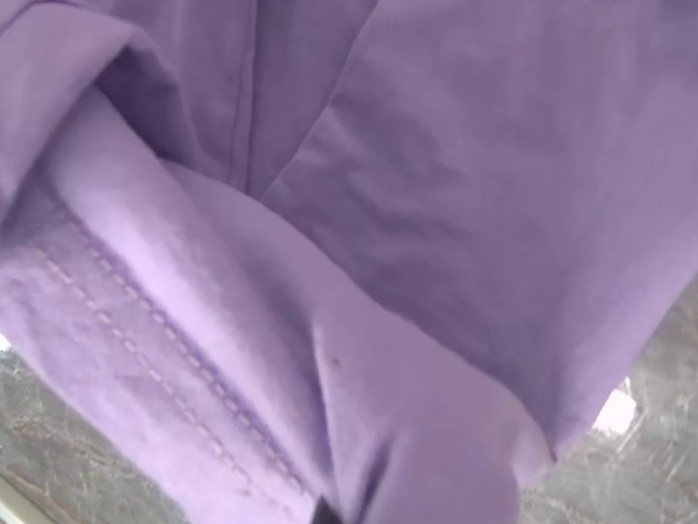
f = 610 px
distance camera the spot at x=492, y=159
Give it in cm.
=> ~18.3 cm.
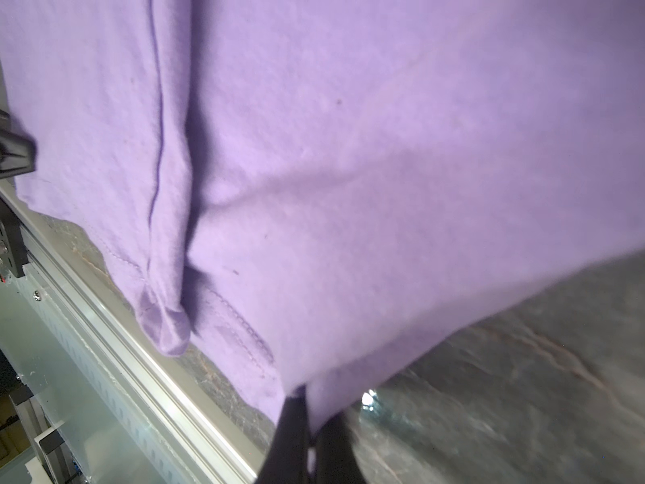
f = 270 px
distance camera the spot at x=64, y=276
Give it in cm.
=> ~20.9 cm.
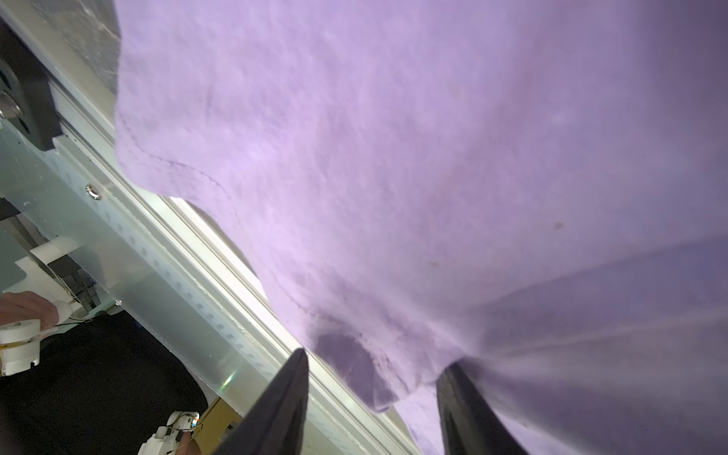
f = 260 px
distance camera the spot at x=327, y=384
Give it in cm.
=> ~16.3 cm.
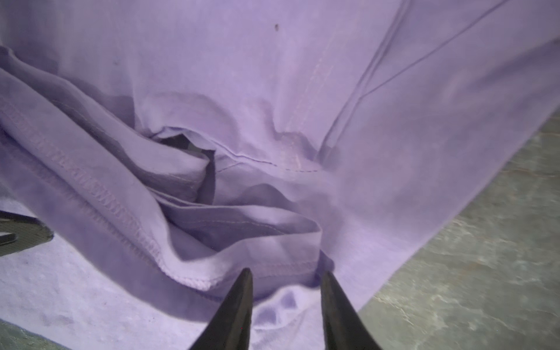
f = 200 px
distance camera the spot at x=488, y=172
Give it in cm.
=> ~10.9 cm.
